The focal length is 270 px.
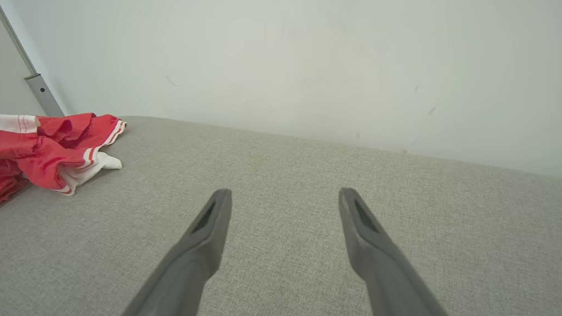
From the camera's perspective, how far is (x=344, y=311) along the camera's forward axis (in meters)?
0.17

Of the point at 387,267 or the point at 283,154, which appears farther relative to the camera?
the point at 283,154

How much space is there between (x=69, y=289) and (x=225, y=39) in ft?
1.51

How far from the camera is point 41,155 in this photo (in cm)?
29.7

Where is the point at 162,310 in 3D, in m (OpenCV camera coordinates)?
(-0.027, 0.035, 0.062)

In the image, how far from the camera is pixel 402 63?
0.41 m

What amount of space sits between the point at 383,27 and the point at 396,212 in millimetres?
297

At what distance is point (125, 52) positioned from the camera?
25.79 inches

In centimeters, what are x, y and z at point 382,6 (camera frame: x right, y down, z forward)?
(14.6, -21.9, 38.5)

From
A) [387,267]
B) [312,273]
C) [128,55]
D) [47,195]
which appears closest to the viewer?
[387,267]

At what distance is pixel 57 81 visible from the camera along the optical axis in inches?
33.26

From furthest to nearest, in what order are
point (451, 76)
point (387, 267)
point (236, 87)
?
point (236, 87) > point (451, 76) > point (387, 267)

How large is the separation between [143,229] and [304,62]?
0.37m

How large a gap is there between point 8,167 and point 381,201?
16.37 inches

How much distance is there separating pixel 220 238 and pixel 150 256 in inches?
6.42

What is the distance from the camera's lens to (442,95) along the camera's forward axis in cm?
40.9

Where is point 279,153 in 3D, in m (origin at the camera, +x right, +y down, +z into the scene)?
(-0.001, -0.006, 0.342)

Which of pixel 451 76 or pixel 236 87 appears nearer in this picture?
pixel 451 76

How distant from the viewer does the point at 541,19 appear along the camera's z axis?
0.31 metres

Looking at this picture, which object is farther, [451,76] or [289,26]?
[289,26]

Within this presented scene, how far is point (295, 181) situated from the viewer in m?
0.28

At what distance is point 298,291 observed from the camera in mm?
180

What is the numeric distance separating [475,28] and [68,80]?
39.86 inches
